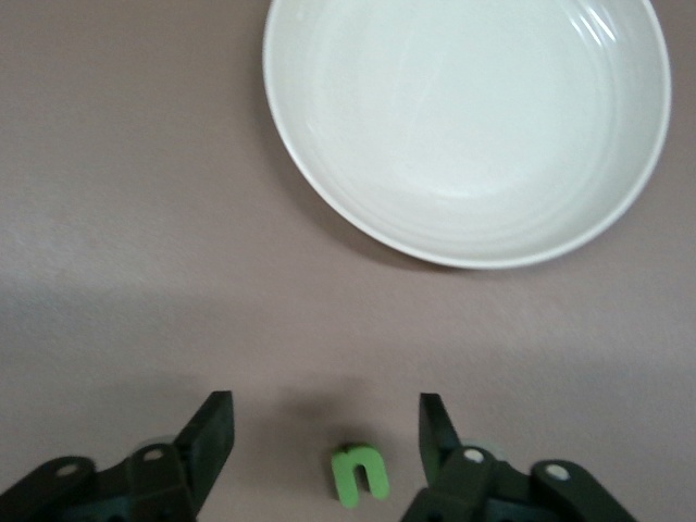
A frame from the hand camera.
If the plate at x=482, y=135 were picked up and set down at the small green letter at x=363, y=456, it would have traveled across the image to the left.
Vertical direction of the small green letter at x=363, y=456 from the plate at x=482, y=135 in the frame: down
